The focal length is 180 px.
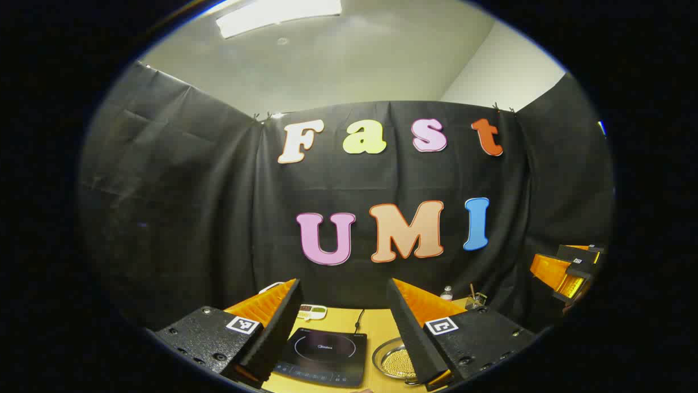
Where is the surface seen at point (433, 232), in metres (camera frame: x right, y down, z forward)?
(0.392, 0.189, 0.758)

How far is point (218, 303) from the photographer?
1.886 feet

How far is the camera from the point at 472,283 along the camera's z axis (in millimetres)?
670

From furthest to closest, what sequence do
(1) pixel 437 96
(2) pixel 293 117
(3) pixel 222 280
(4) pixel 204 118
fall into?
(1) pixel 437 96
(2) pixel 293 117
(4) pixel 204 118
(3) pixel 222 280

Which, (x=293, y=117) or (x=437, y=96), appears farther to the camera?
(x=437, y=96)

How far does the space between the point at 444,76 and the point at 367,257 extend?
2.52m

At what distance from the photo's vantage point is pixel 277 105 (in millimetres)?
2225

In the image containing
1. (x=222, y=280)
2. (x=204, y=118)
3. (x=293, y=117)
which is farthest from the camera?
(x=293, y=117)

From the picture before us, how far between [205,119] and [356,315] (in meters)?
1.56

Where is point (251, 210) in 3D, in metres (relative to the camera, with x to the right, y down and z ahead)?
(-0.585, 0.092, 0.973)

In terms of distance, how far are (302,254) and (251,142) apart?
95.1 centimetres

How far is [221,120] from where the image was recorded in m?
0.91

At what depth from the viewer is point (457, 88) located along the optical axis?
55.03 inches

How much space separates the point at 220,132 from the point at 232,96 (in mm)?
1840

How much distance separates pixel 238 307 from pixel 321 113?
1.27m

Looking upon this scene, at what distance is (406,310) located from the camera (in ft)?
0.29

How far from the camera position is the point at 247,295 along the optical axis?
74.8cm

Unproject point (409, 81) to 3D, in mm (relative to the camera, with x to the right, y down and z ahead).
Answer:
(801, -1719, 1836)

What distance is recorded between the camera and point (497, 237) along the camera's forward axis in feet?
2.22

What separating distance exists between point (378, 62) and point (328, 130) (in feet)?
5.19

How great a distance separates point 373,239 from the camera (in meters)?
0.81

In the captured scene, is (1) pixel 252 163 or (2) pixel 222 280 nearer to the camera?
(2) pixel 222 280
